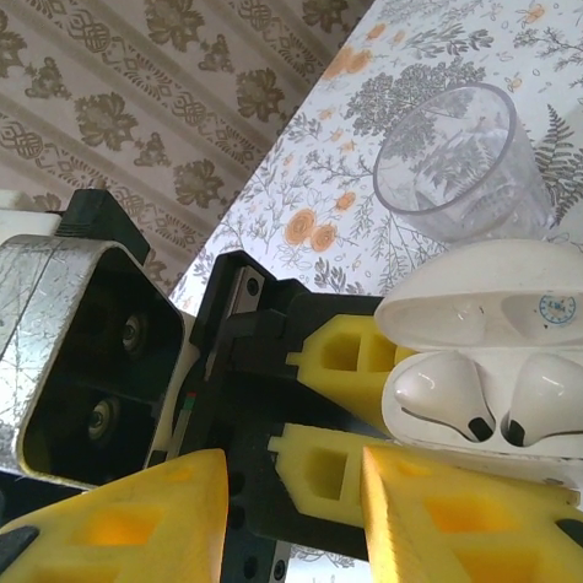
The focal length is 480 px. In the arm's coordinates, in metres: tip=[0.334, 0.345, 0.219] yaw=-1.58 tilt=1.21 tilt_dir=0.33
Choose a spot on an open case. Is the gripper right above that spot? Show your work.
Open case: pixel (481, 301)
Going straight down, the gripper lands at: (347, 486)
Error right in the image ≈ 0.042 m
Error up in the image ≈ 0.022 m
Image right, in the arm's axes = (cos(yaw), sin(yaw)) = (cos(-1.58), sin(-1.58)) = (-0.009, -1.000)
Image up, in the arm's axes = (-sin(yaw), cos(yaw)) = (1.000, -0.009)
Move = error right × image right + error up × image up = 0.042 × (-0.009, -1.000) + 0.022 × (1.000, -0.009) = (0.022, -0.042) m
Target = tip + move = (0.334, 0.345) + (0.022, -0.042) = (0.356, 0.303) m
Length of the move = √(0.022² + (-0.042)²) = 0.047 m
Lined up (within 0.02 m)? 0.047 ≥ 0.02, so no
